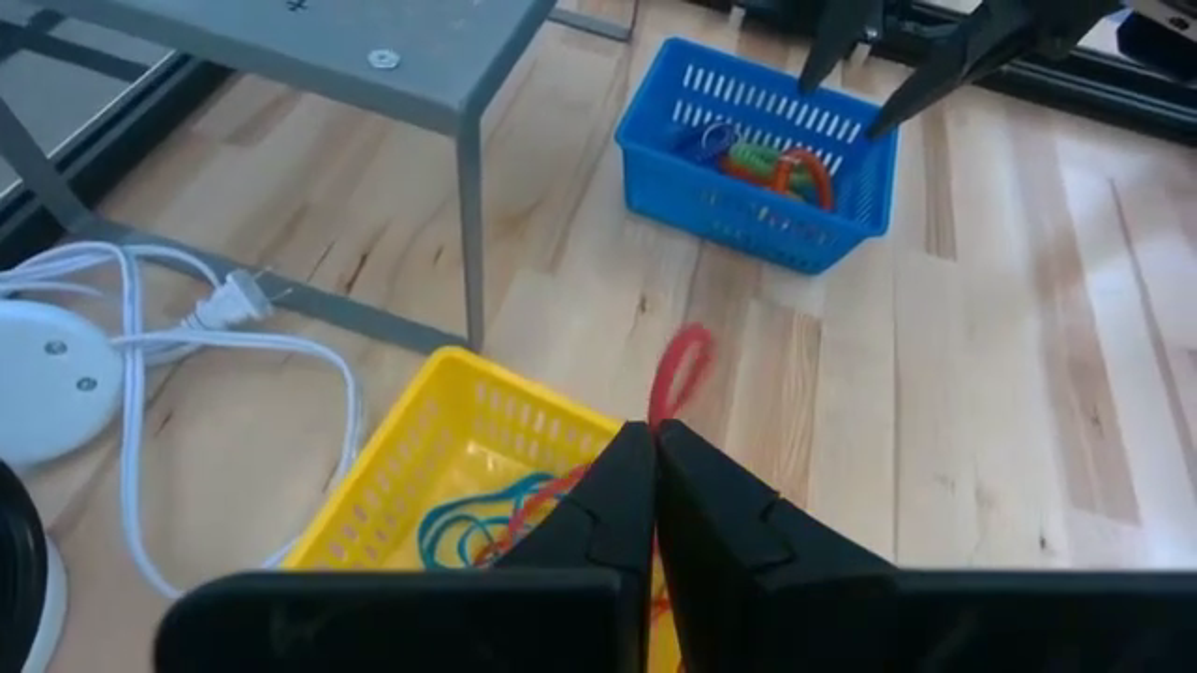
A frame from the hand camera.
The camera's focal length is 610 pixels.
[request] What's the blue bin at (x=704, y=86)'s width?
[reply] 153 mm
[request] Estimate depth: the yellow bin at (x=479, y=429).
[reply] 271 mm
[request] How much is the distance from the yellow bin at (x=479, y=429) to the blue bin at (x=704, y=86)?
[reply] 269 mm
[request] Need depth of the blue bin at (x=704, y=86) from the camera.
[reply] 395 mm
